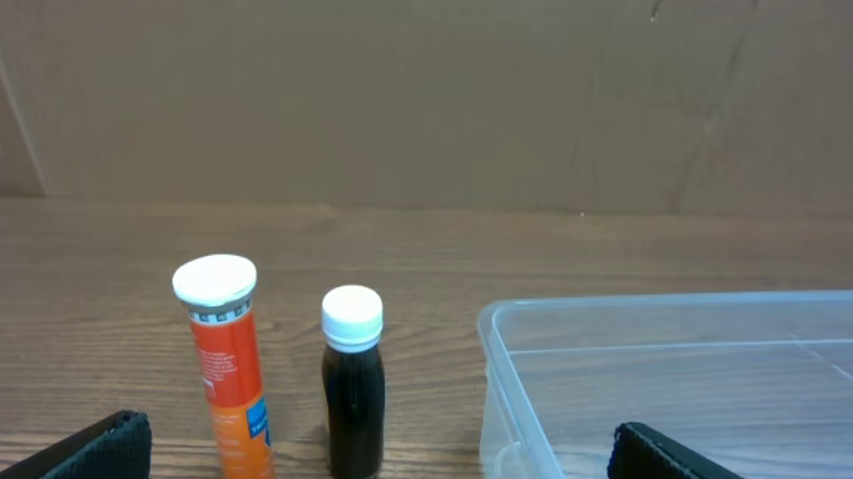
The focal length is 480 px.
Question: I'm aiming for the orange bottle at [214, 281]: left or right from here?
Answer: left

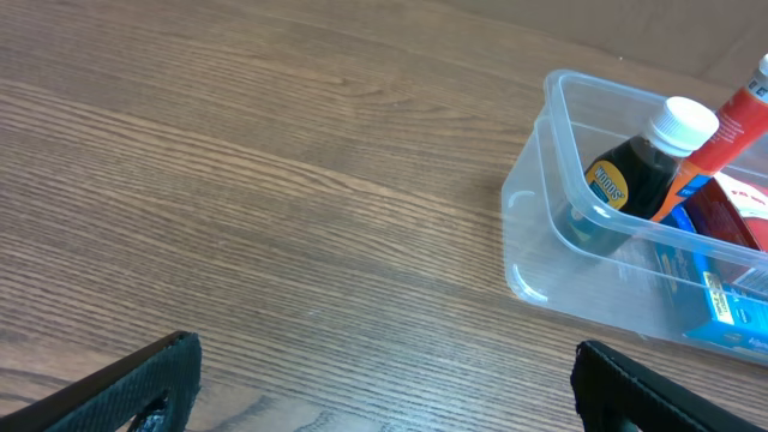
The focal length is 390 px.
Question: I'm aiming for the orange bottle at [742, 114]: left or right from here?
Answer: right

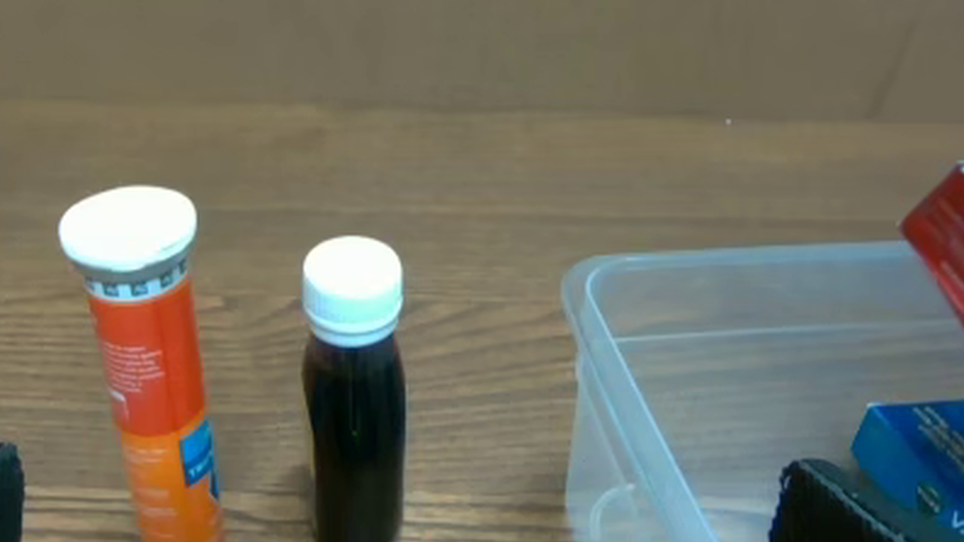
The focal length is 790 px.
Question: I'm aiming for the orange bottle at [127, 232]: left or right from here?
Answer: left

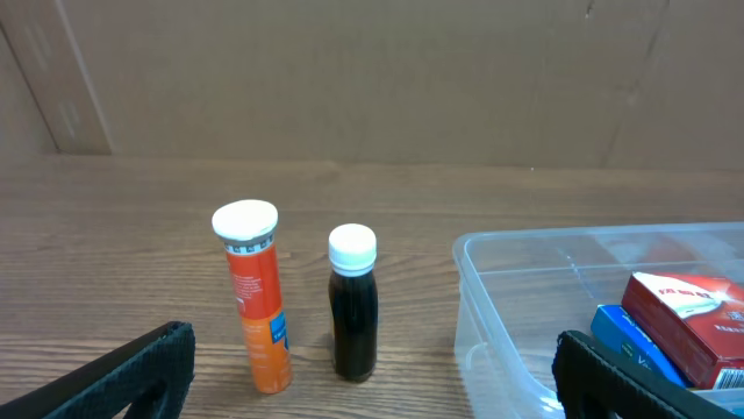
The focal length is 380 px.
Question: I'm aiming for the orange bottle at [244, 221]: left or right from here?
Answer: left

